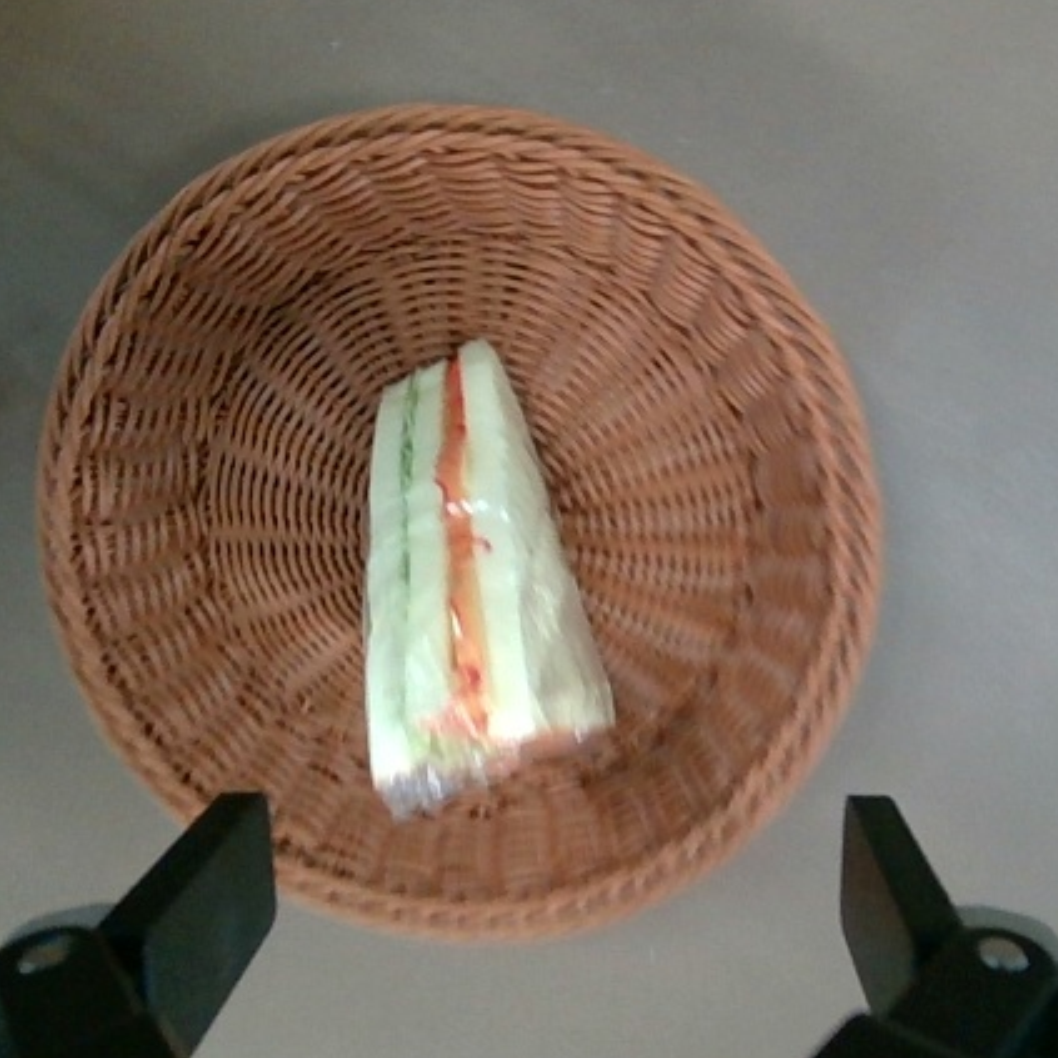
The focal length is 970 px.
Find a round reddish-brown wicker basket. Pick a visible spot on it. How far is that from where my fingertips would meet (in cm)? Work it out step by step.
Where the fingertips would meet: pixel (565, 809), depth ≈ 16.3 cm
Round reddish-brown wicker basket: pixel (356, 246), depth ≈ 35.6 cm
Forward = object depth - fingertip depth = 35.6 - 16.3 = 19.3 cm
Right of the fingertips ≈ -9.1 cm
Down from the fingertips ≈ -14.5 cm
Straight-line distance = sqrt(forward^2 + right^2 + down^2) = sqrt(19.3^2 + (-9.1)^2 + (-14.5)^2) = 25.8 cm
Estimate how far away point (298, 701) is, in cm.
39.0
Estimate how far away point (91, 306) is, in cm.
32.3
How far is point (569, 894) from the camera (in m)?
0.348
